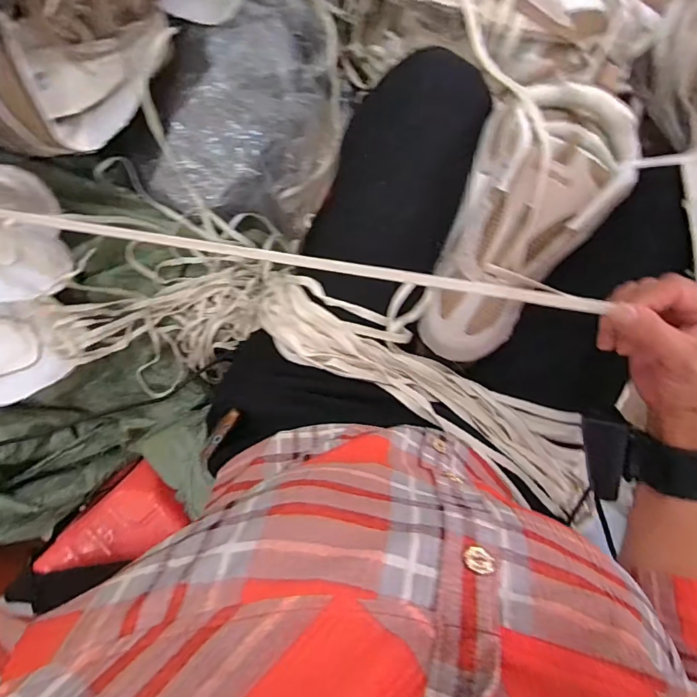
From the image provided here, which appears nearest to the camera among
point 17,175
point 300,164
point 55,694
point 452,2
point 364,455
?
point 55,694

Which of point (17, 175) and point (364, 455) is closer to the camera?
point (364, 455)

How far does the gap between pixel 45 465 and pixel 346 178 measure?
0.611 m

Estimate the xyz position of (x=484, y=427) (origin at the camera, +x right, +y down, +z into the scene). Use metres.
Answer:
(0.121, 0.071, 0.411)

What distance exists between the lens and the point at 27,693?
0.151 m

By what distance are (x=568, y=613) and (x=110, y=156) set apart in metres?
0.746

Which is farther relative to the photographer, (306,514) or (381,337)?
(381,337)

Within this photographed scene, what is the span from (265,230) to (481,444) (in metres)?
0.453

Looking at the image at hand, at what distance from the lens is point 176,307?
65.7cm

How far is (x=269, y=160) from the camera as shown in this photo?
64.0 cm

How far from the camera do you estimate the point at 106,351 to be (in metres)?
0.635

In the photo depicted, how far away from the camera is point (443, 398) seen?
0.414m

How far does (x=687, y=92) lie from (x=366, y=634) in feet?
1.624

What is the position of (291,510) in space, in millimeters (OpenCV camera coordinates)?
(-26, 72, 205)

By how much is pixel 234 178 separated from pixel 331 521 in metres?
0.552

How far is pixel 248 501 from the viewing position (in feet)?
0.720

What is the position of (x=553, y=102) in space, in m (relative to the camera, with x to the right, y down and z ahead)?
(0.161, -0.193, 0.362)

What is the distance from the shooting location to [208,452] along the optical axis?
0.440m

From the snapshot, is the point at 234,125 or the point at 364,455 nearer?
the point at 364,455

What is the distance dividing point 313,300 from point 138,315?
34.5cm

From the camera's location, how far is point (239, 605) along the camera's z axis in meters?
0.171

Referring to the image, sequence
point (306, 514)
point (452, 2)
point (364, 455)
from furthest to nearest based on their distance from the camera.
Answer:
1. point (452, 2)
2. point (364, 455)
3. point (306, 514)

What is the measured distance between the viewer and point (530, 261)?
1.249ft
